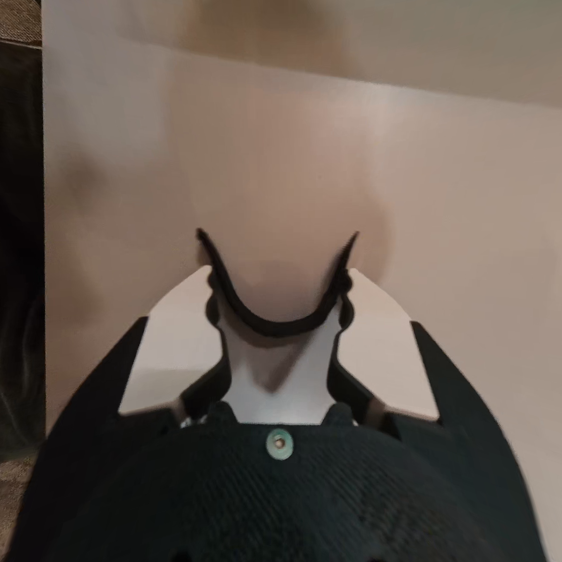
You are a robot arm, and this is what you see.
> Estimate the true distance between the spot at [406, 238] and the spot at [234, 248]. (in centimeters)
10.5 cm
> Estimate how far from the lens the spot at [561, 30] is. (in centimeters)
12.8 cm
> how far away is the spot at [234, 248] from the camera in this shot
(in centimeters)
14.4 cm
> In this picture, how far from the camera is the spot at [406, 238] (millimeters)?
144 mm
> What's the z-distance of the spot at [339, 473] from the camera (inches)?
1.8 in
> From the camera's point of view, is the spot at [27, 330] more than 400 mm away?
nope
